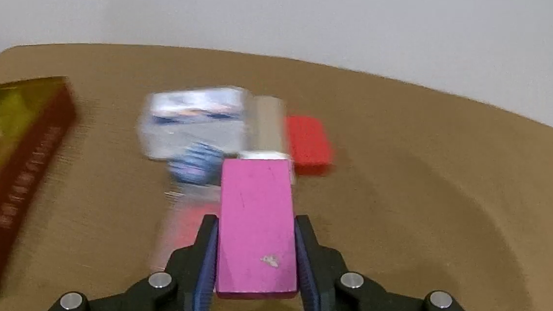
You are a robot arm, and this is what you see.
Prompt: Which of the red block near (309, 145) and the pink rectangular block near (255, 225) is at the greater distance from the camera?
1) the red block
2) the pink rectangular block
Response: 1

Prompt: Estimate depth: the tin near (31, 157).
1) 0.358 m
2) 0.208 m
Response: 2

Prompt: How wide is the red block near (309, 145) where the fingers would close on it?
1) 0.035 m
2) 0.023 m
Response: 1

